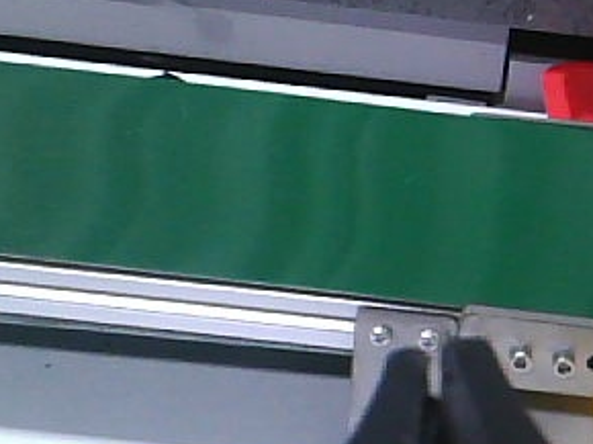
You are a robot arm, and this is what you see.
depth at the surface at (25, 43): 679mm
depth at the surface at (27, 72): 470mm
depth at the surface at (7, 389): 394mm
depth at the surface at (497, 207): 380mm
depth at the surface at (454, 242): 358mm
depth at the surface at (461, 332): 324mm
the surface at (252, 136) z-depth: 424mm
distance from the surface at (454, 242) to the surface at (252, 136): 109mm
